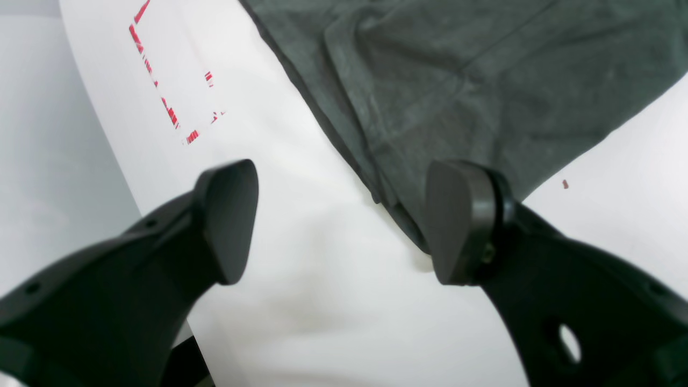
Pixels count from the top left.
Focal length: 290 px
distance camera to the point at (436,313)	8.3 inches.
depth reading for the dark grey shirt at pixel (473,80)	6.2 inches.
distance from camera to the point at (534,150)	6.0 inches.
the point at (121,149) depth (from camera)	16.6 inches.
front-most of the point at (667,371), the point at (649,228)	The point at (667,371).
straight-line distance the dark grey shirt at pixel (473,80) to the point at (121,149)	18.8 inches.
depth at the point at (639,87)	4.9 inches.
